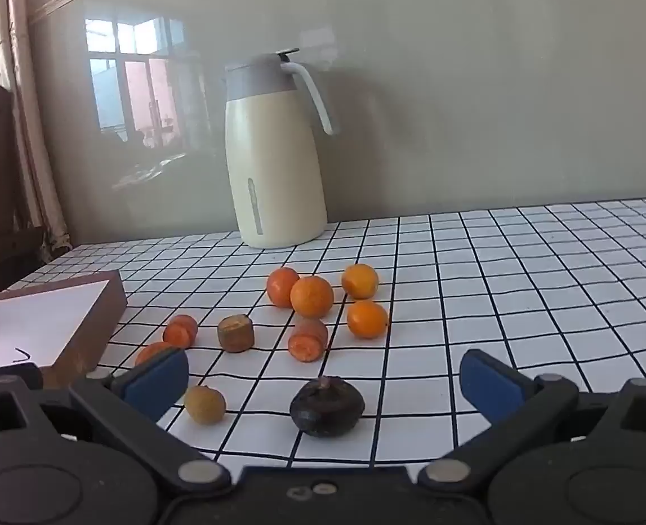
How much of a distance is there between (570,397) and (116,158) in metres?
0.86

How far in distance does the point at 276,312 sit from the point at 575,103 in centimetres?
56.9

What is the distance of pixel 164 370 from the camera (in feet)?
0.36

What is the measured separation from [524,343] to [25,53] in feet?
3.41

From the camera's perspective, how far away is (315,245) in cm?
59.7

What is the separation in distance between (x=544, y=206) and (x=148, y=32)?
770mm

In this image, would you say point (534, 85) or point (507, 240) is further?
point (534, 85)

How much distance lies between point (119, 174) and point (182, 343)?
0.56m

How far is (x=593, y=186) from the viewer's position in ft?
1.96

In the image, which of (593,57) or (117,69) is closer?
(593,57)

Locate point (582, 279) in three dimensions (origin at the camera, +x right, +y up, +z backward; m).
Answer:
(0.264, -0.018, -0.371)

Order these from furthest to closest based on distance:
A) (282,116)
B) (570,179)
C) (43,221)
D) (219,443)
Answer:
(43,221), (570,179), (282,116), (219,443)

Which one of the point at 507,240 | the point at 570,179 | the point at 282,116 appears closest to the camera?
the point at 507,240

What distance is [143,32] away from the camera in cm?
66.0

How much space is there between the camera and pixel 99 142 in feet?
2.48

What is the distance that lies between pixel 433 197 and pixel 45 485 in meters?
0.67

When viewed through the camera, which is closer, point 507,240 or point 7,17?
point 507,240

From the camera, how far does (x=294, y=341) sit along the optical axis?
0.32 metres

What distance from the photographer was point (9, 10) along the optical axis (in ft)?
2.06

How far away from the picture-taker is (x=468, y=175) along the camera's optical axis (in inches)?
25.20

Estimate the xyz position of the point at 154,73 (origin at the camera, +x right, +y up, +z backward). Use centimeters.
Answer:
(-31.6, 35.1, -68.5)

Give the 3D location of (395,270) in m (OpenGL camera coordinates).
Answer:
(0.082, -0.009, -0.474)

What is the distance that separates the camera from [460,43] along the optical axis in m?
0.57
